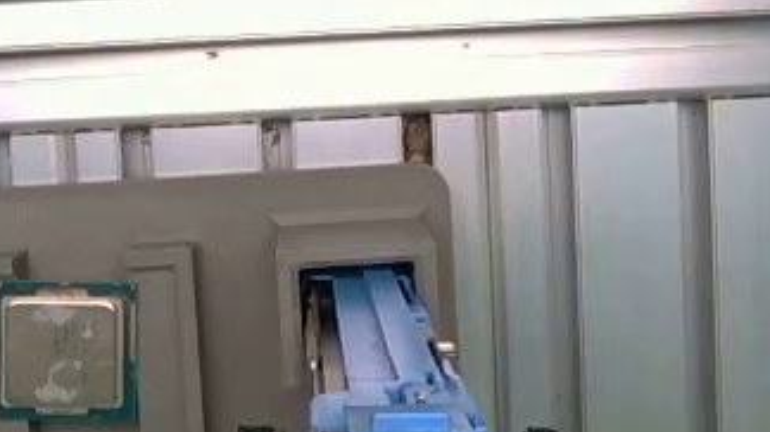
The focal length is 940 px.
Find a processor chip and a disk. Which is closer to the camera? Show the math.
Processor chip: at (65, 352), depth ≈ 24.7 cm
Disk: at (390, 352), depth ≈ 16.0 cm
Comparison: 16.0 < 24.7
Answer: disk
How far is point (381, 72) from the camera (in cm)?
26.8
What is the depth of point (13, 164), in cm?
26.5
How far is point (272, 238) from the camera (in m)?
0.261
